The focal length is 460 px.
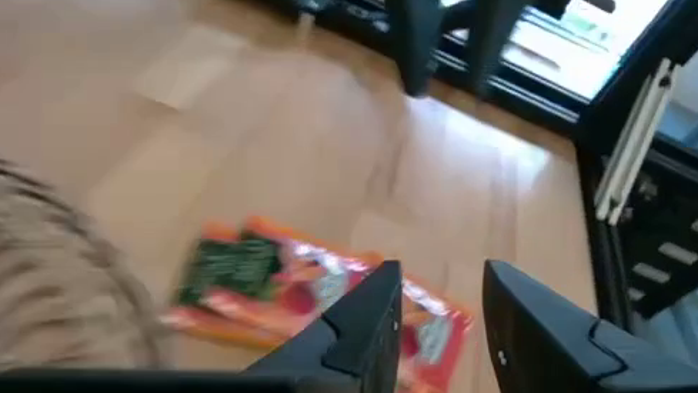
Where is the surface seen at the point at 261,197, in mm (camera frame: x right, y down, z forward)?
(-54, 1, 298)

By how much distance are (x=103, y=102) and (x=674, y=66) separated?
45.5 cm

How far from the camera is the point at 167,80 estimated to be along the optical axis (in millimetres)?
348

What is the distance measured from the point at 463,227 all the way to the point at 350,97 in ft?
0.498

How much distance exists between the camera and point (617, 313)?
0.314 metres

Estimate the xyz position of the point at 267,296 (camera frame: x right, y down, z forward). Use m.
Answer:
(-0.041, 0.052, 0.242)

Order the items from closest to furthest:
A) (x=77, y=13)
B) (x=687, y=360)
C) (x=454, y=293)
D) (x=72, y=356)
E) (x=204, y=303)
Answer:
(x=72, y=356)
(x=204, y=303)
(x=454, y=293)
(x=77, y=13)
(x=687, y=360)

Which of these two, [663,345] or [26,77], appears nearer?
[26,77]

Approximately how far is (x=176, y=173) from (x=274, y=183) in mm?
60

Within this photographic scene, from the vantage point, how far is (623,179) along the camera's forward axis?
388 mm

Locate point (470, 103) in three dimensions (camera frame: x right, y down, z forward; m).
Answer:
(0.121, -0.092, 0.454)

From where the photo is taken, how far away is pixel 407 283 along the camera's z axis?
0.279 metres

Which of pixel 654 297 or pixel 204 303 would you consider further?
pixel 654 297

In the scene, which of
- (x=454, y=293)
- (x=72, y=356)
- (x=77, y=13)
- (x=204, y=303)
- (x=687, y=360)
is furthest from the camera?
(x=687, y=360)

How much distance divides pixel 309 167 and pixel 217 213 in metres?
0.076

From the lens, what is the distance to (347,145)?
357 millimetres

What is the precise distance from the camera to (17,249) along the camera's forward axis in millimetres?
230

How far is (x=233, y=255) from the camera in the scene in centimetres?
25.7

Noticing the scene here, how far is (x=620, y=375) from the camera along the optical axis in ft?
0.179

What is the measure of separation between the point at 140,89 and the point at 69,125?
0.056 meters

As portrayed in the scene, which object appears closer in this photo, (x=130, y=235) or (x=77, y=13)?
(x=130, y=235)

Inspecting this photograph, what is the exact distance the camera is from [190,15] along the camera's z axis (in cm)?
41.4

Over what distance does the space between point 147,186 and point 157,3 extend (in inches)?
8.29
